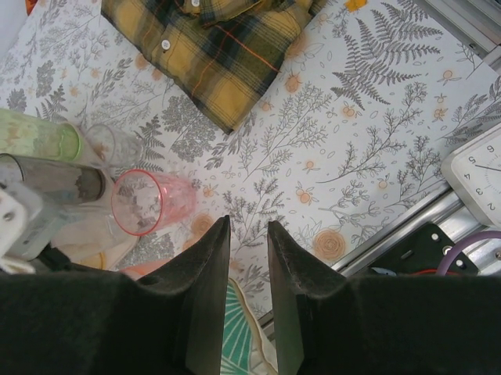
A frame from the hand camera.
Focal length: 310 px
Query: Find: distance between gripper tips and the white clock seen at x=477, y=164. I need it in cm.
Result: 26.6 cm in a straight line.
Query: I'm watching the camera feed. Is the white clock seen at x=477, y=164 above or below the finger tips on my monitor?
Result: In the frame, the white clock seen at x=477, y=164 is above the finger tips.
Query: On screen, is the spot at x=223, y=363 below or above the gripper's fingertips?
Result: The spot at x=223, y=363 appears below the gripper's fingertips in the photo.
